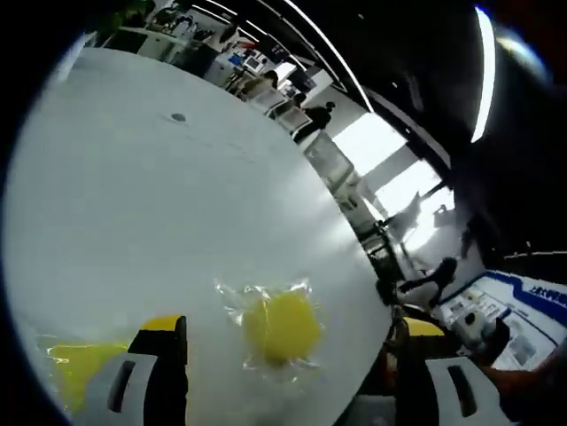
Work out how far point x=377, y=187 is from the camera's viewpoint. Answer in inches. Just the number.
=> 133.2
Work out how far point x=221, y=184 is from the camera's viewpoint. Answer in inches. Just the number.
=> 10.1
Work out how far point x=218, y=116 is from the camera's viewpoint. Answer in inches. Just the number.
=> 14.3
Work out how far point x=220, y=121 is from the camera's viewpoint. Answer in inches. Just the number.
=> 14.1
